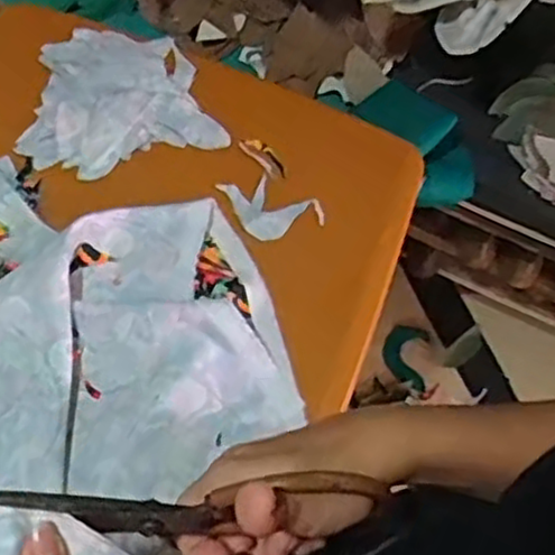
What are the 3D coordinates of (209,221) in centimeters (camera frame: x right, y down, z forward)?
(-6.2, -5.2, 69.0)

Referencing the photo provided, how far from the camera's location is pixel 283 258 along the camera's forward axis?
76.0 centimetres

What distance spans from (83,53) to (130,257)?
9.32 inches

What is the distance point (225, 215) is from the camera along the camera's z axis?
69.9 centimetres

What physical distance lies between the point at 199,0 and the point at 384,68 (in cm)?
23.8

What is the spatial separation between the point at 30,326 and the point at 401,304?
0.934m

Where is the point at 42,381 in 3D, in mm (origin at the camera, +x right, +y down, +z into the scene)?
(-181, 78, 599)

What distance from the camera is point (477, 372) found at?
140.8cm

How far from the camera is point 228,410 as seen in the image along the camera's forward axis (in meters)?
0.615

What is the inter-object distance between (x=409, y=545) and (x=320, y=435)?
13.1 centimetres

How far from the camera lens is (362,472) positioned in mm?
361

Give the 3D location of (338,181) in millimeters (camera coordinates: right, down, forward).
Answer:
(57, -94, 743)

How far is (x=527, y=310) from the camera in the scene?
50.15 inches

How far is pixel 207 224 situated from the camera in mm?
689

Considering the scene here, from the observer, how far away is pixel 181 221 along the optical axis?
0.689m

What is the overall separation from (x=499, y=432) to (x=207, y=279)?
1.076ft

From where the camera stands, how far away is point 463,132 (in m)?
0.867

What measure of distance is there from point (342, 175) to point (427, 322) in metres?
0.755
